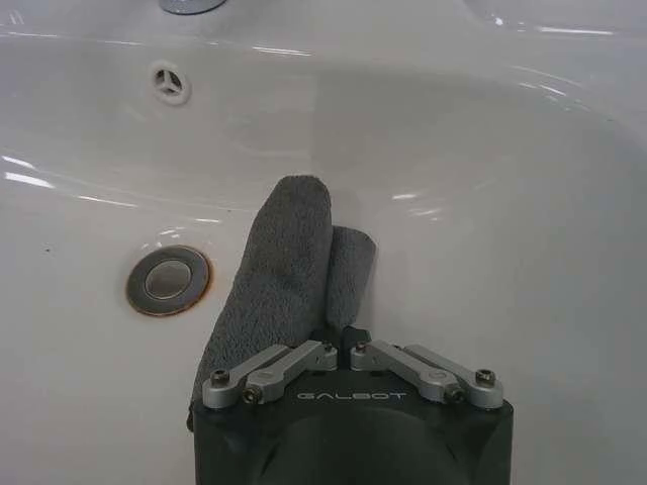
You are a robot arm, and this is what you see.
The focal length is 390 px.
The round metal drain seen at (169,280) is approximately 6 centimetres in width.
